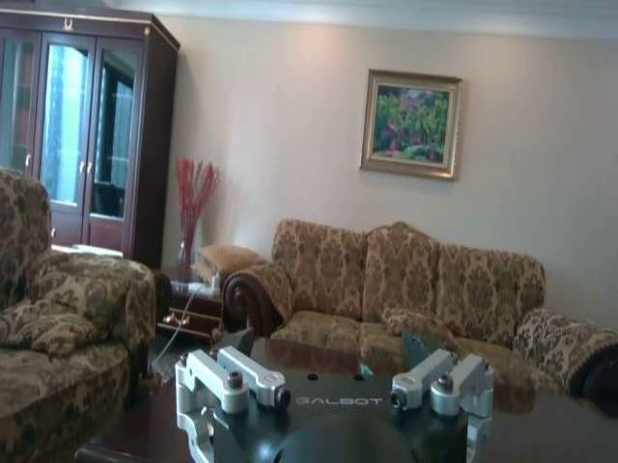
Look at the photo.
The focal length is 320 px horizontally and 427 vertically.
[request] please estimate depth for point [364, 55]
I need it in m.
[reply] 2.73 meters
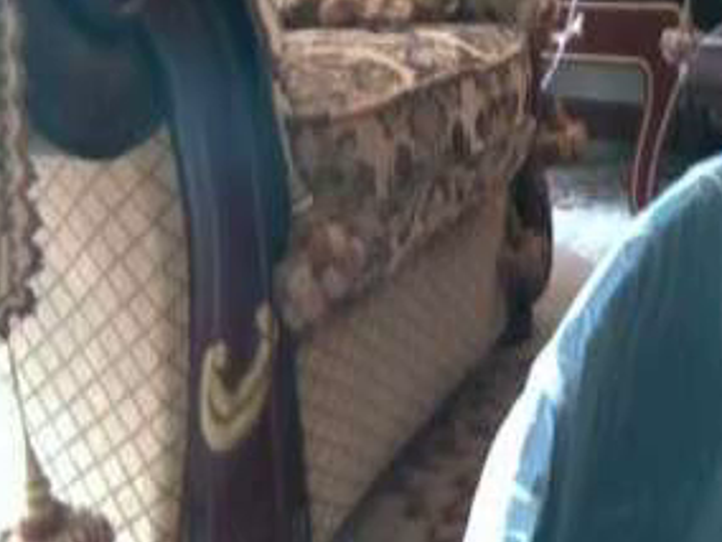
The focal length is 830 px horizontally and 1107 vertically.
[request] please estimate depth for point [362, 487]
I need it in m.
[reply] 1.06 meters
